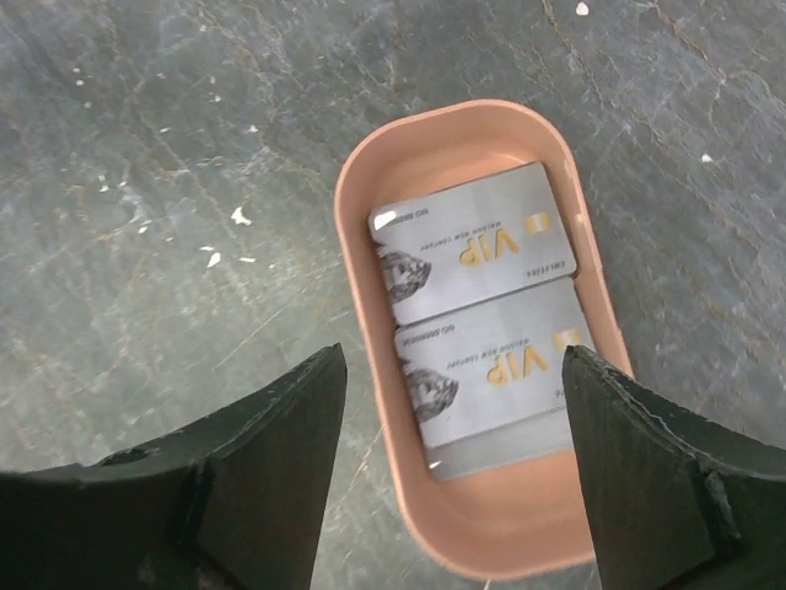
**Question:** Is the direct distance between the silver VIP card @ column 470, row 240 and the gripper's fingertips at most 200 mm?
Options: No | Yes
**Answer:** Yes

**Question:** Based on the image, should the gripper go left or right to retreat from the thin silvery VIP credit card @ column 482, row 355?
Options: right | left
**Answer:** left

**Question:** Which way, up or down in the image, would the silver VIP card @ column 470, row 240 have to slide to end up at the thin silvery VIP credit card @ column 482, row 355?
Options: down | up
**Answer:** down

